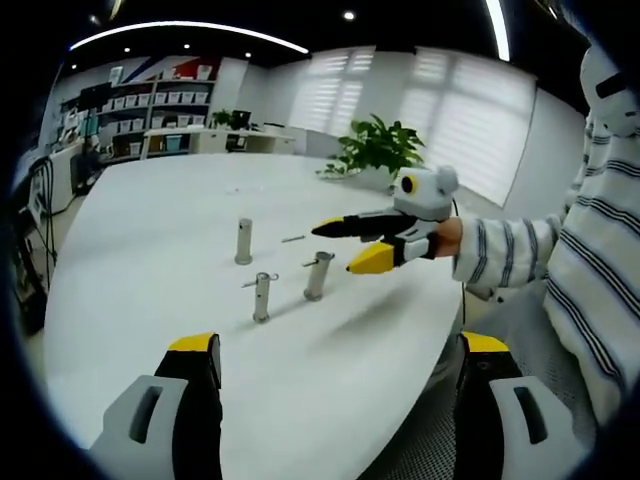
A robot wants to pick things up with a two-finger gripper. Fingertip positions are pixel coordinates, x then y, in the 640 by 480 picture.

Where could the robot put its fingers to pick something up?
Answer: [[302, 268], [335, 282]]

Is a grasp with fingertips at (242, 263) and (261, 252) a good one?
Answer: No

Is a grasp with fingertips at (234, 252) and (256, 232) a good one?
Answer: Yes

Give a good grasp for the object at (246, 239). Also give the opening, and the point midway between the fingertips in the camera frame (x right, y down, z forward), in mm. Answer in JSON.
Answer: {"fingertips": [[230, 240], [258, 242]], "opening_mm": 41, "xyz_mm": [-126, -5, 280]}

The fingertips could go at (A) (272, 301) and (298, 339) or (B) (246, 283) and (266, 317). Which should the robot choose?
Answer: B

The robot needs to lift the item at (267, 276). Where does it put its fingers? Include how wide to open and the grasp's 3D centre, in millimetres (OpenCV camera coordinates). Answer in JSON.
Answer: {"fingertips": [[230, 298], [279, 298]], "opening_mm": 52, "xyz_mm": [-81, 55, 201]}

